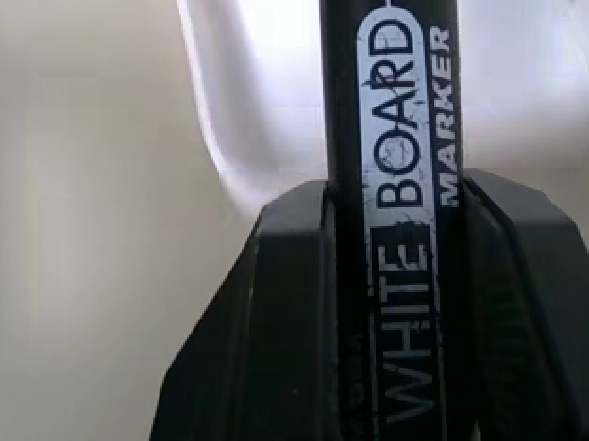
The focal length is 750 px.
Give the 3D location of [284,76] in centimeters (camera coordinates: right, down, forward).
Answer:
(-0.2, -3.2, 16.3)

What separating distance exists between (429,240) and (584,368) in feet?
0.085

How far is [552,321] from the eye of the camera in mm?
65

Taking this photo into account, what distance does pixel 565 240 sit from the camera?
0.073m

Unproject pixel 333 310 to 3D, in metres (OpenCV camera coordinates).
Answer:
(0.004, 0.008, 0.069)

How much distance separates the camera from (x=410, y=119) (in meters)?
0.084

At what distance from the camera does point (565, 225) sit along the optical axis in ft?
0.245

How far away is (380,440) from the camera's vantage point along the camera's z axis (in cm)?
8.3

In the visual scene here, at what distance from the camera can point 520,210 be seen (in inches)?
3.06

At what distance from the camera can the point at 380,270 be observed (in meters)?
0.084

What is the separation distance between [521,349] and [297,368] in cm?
2.0

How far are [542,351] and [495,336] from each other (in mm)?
11

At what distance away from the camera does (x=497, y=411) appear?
73 mm

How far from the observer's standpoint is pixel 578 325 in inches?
2.54

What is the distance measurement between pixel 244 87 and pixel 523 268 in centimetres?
10.6

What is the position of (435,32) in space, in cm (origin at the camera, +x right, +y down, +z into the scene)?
(1.7, -2.2, 8.6)
